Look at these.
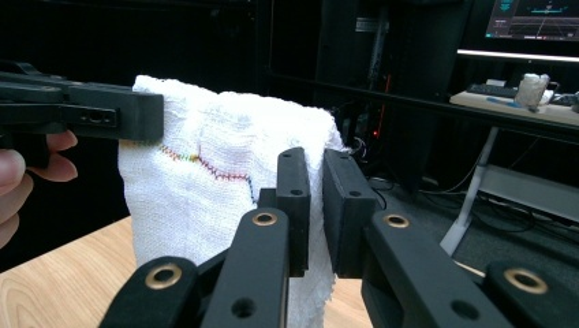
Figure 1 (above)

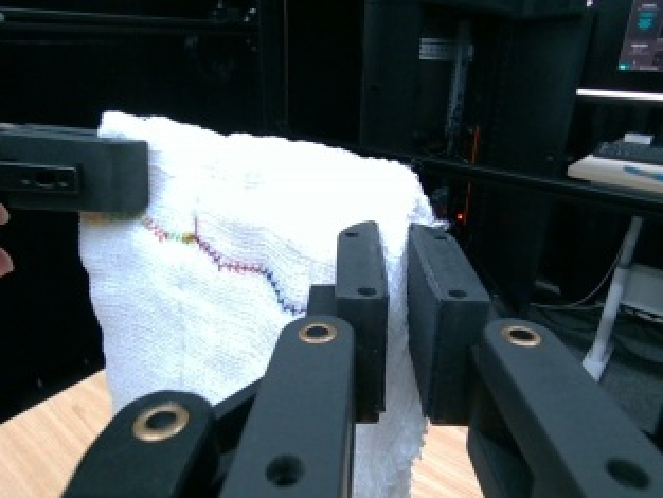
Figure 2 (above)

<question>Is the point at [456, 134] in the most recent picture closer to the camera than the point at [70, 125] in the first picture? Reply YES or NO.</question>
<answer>NO.</answer>
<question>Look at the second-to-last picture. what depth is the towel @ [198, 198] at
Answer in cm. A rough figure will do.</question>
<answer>15</answer>
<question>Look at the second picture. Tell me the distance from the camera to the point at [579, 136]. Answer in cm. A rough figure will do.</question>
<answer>176</answer>
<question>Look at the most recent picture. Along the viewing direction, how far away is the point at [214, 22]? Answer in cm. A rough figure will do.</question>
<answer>124</answer>
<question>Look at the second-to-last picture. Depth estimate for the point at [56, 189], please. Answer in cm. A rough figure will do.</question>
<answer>103</answer>
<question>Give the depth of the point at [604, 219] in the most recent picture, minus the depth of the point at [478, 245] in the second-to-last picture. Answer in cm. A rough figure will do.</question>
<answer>27</answer>
